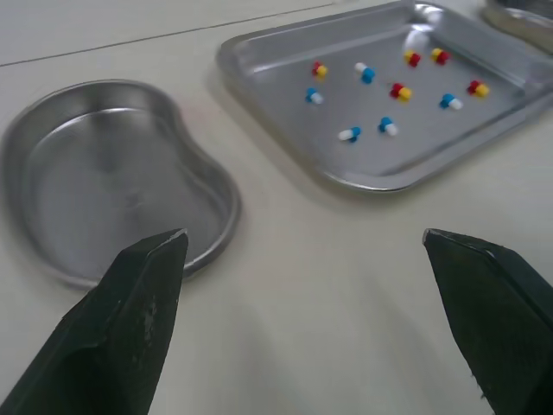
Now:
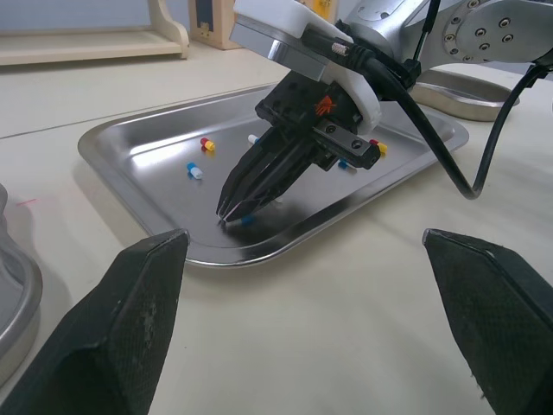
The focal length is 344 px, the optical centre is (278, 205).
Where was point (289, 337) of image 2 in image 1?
[409, 251]
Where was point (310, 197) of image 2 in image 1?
[417, 136]
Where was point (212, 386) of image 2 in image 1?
[358, 276]
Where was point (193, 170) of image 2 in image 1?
[314, 96]
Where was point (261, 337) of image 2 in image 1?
[389, 248]
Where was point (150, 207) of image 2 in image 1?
[298, 131]
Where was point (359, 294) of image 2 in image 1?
[461, 227]
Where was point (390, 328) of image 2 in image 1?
hidden
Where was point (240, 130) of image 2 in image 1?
[347, 54]
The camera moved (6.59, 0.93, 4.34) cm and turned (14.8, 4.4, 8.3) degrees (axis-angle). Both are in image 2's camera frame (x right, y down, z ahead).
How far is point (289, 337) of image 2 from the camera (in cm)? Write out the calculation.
In image 1: (409, 251)
Lens distortion: small
With the camera's turn undone = (409, 251) rotated by (-14.8, -4.4, -8.3) degrees = (399, 325)
Parallax in x = 399 - 289 = 110 px
Pixels from centre = 399 - 278 = 121 px
Depth = (focal length * move right - pixels from centre * move ahead) / parallax = (344 * 6.59 - 121 * 4.34) / 110 = (2266.96 - 525.14) / 110 = 1741.82 / 110 = 15.8 cm
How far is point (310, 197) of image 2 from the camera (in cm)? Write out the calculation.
In image 1: (417, 136)
Lens distortion: small
With the camera's turn undone = (417, 136) rotated by (-14.8, -4.4, -8.3) degrees = (380, 210)
Parallax in x = 380 - 310 = 70 px
Pixels from centre = 380 - 278 = 102 px
Depth = (focal length * move right - pixels from centre * move ahead) / parallax = (344 * 6.59 - 102 * 4.34) / 70 = (2266.96 - 442.68) / 70 = 1824.28 / 70 = 26.1 cm
